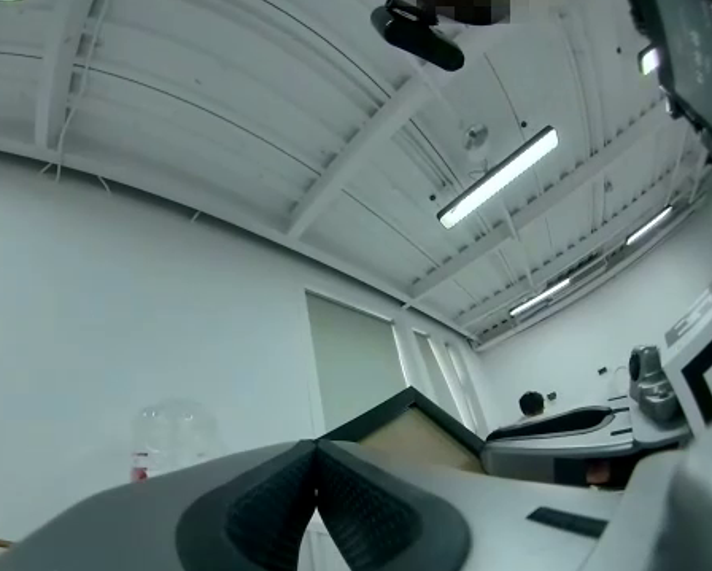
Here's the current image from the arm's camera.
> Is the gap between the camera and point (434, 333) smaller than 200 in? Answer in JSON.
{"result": true}
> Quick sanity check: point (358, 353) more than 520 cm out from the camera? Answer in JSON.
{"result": false}
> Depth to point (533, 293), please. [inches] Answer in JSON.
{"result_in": 153.9}
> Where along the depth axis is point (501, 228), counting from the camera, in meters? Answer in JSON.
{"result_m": 2.697}
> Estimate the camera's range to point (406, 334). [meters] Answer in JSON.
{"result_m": 3.077}
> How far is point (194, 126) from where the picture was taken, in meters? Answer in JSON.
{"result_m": 1.261}
